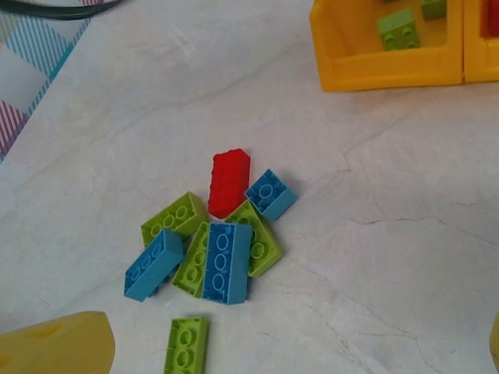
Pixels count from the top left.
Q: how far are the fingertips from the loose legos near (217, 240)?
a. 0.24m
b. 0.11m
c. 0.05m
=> a
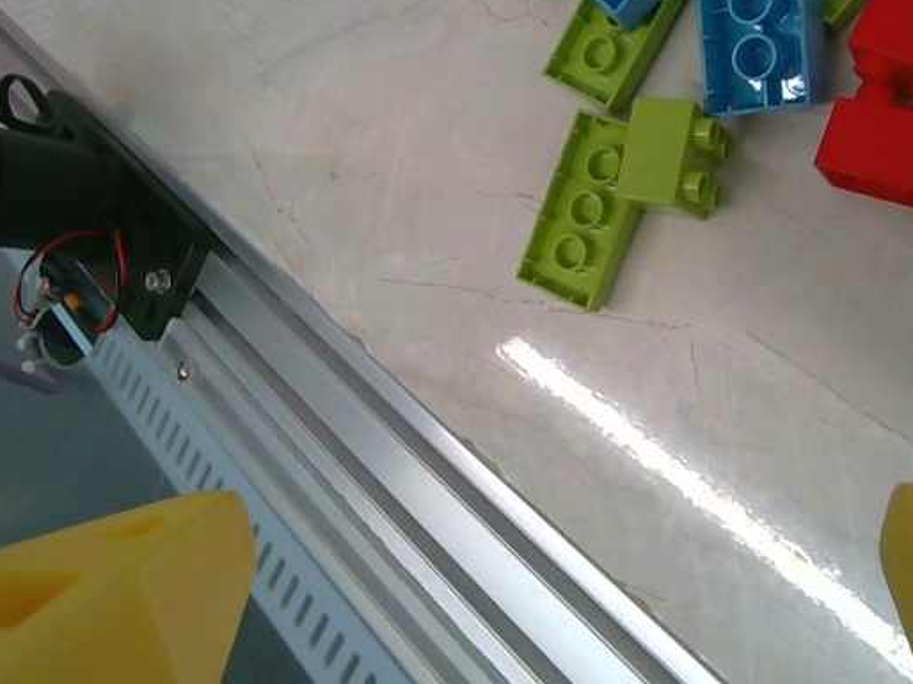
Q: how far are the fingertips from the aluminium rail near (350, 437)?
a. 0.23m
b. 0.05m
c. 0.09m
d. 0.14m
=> a
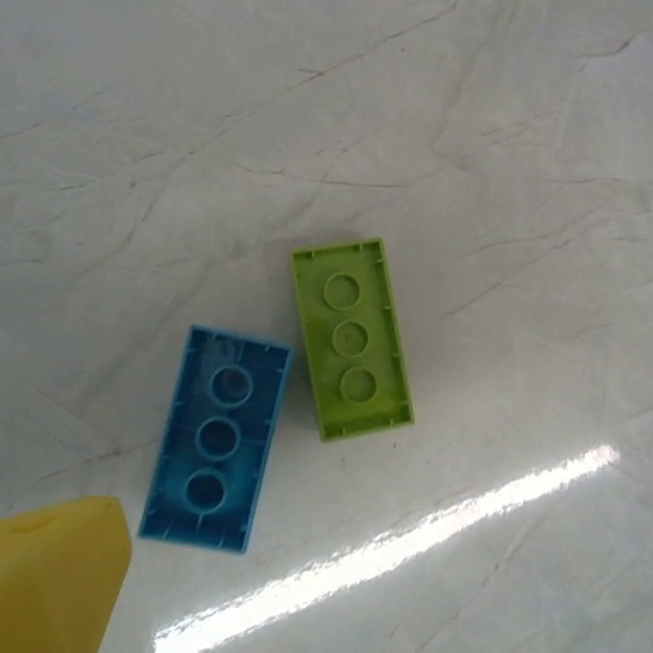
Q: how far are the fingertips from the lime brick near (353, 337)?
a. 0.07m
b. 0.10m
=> b
